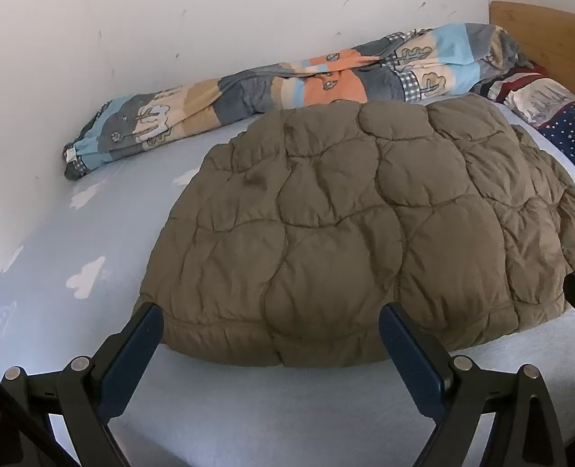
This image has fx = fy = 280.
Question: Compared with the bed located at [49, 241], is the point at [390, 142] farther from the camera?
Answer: no

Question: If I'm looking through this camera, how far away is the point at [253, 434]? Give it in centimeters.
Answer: ~18.8 cm

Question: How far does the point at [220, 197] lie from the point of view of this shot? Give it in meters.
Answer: ~0.283 m

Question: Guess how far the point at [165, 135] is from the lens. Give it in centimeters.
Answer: ~75.7 cm

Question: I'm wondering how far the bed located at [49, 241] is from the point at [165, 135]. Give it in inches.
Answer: ~18.5 in

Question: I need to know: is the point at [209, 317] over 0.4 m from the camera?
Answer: no

